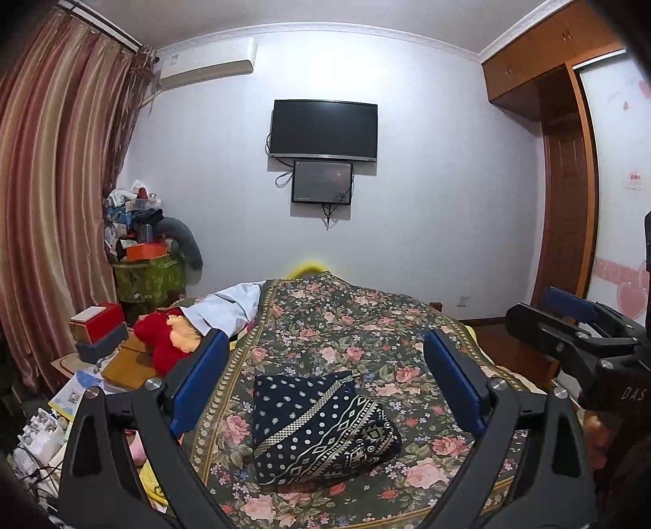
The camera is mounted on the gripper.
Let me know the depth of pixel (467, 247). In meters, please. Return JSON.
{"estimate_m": 1.810}
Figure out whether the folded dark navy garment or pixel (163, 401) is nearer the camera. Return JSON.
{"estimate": "pixel (163, 401)"}
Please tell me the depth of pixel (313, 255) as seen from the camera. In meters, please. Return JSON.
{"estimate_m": 1.807}
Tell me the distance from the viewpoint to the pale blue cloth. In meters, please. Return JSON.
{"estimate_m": 0.880}
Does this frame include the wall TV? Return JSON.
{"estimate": true}
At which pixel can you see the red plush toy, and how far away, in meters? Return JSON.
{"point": [171, 337], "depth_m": 0.599}
